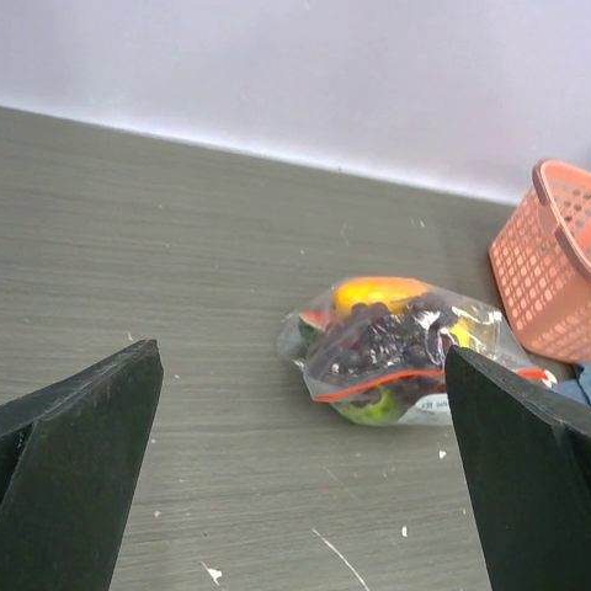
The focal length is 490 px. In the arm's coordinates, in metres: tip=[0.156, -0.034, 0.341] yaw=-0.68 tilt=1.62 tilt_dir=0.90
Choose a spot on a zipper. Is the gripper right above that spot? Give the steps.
Zipper: pixel (404, 372)
Where the gripper would land: (166, 583)
Error right in the image: about 0.162 m
Error up in the image: about 0.150 m
Image right, in the arm's axes = (cos(yaw), sin(yaw)) = (cos(-0.68), sin(-0.68)) = (0.778, -0.629)
Image up, in the arm's axes = (-sin(yaw), cos(yaw)) = (0.629, 0.778)
Move = error right * image right + error up * image up = 0.162 * (0.778, -0.629) + 0.150 * (0.629, 0.778) = (0.220, 0.015) m
Goal = tip + move = (0.156, -0.034) + (0.220, 0.015) = (0.376, -0.019) m
Distance to move = sqrt(0.220^2 + 0.015^2) = 0.221 m
Lined up (within 0.02 m)? 0.221 >= 0.02, so no
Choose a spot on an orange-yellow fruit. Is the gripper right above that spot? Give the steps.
Orange-yellow fruit: pixel (377, 293)
Where the gripper would land: (166, 583)
Error right in the image: about 0.155 m
Error up in the image: about 0.259 m
Image right, in the arm's axes = (cos(yaw), sin(yaw)) = (cos(-0.68), sin(-0.68)) = (0.778, -0.629)
Image up, in the arm's axes = (-sin(yaw), cos(yaw)) = (0.629, 0.778)
Move = error right * image right + error up * image up = 0.155 * (0.778, -0.629) + 0.259 * (0.629, 0.778) = (0.284, 0.104) m
Goal = tip + move = (0.156, -0.034) + (0.284, 0.104) = (0.440, 0.070) m
Distance to move = sqrt(0.284^2 + 0.104^2) = 0.302 m
Lined up (within 0.02 m)? 0.302 >= 0.02, so no
